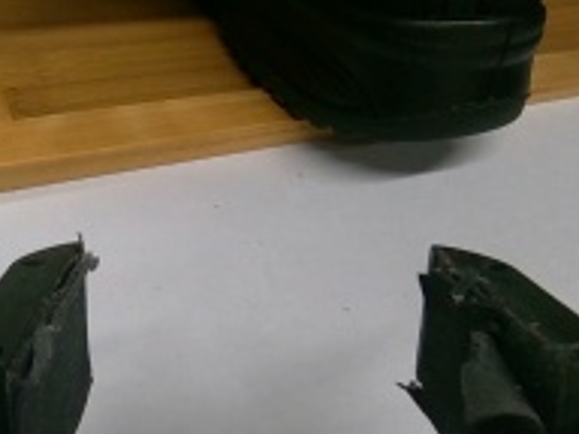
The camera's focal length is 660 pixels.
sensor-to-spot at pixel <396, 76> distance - 19.9 cm
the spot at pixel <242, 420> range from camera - 14.3 cm
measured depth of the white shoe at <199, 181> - white shoe not visible
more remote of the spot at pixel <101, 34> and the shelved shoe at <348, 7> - the spot at pixel <101, 34>
